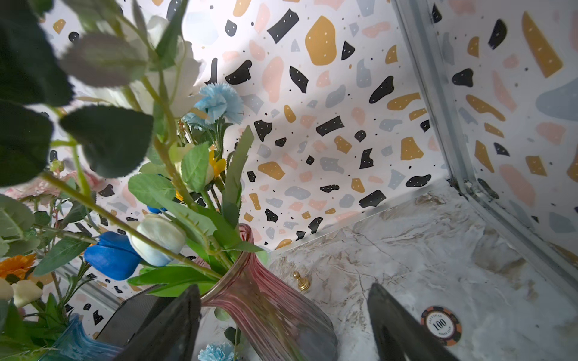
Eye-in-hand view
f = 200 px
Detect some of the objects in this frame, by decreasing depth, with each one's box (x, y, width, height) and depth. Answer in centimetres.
gold chess pawn: [293, 271, 17, 21]; 40.3 cm
black poker chip: [421, 306, 41, 40]; 24.6 cm
pink glass vase: [201, 224, 137, 137]; 23.5 cm
light blue carnation: [183, 83, 61, 42]; 22.9 cm
blue tulip: [84, 232, 57, 49]; 17.0 cm
white tulip: [129, 214, 57, 53]; 16.0 cm

